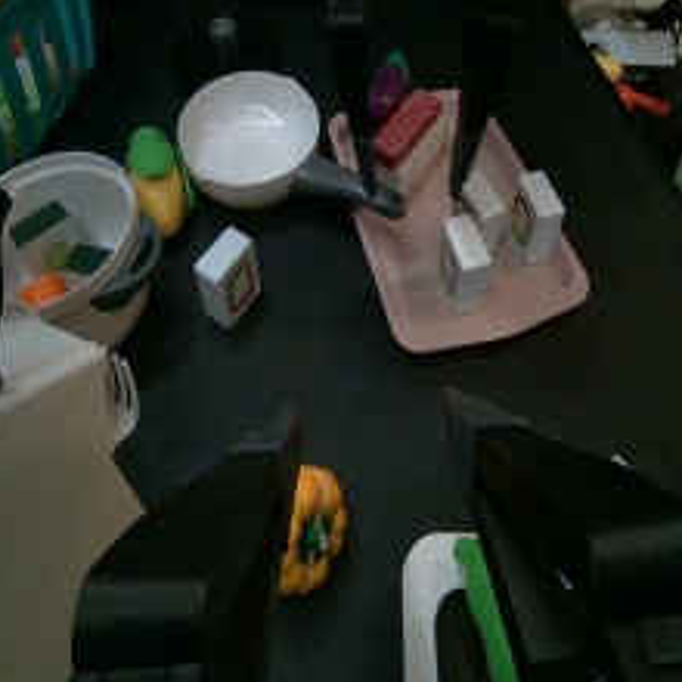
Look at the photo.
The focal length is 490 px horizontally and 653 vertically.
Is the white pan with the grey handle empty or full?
Empty
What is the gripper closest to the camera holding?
Nothing
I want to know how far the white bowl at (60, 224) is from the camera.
354 mm or so.
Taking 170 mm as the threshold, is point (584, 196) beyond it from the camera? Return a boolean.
true
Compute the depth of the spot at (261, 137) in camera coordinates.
It's roughly 438 mm from the lens.
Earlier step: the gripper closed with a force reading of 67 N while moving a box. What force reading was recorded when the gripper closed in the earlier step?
67 N
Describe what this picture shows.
Black robot grippers are over a dark table set with toy food, white cookware, small white boxes and a pink tray.
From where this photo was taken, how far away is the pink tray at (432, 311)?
Maybe 346 mm.
